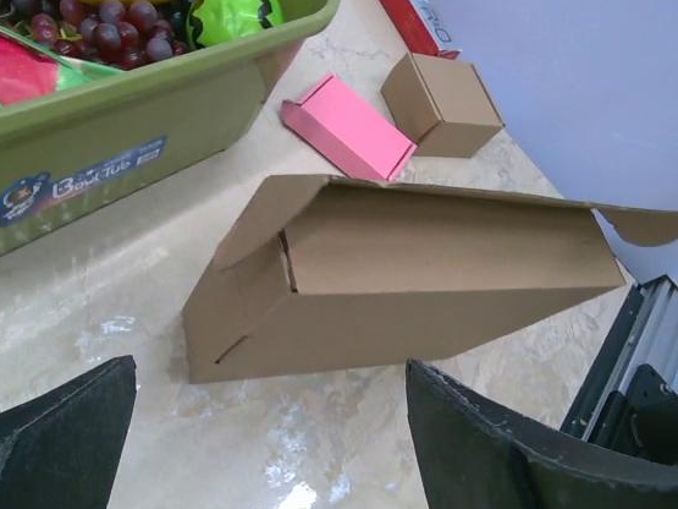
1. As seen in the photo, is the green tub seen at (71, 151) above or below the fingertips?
Above
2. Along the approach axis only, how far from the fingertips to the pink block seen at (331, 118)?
15.3 in
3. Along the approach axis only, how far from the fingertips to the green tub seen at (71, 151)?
5.9 in
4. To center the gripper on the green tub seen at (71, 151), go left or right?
Left
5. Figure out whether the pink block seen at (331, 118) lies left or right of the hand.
Right
